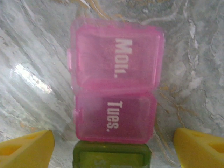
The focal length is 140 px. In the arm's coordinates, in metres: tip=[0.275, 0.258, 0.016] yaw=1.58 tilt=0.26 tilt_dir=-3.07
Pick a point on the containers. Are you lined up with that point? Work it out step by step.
Containers: pixel (115, 84)
Going straight down, the gripper lands at: (114, 135)
Offset right in the picture ≈ 0.001 m
Offset up in the picture ≈ 0.038 m
Picture right, in the arm's axes = (cos(yaw), sin(yaw)) = (cos(1.58), sin(1.58)) = (-0.009, 1.000)
Picture up, in the arm's axes = (-sin(yaw), cos(yaw)) = (-1.000, -0.009)
Move = offset right × picture right + offset up × picture up = 0.001 × (-0.009, 1.000) + 0.038 × (-1.000, -0.009) = (-0.038, 0.001) m
Goal = tip + move = (0.275, 0.258) + (-0.038, 0.001) = (0.237, 0.259) m
Distance to move = √((-0.038)² + 0.001²) = 0.038 m
Lined up (within 0.02 m)? 0.038 ≥ 0.02, so no
